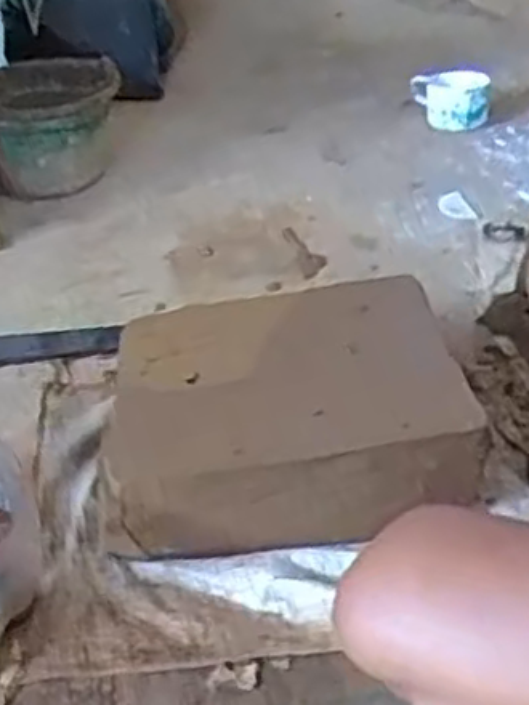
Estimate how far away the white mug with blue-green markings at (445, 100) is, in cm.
171.9
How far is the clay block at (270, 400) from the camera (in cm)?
97.3
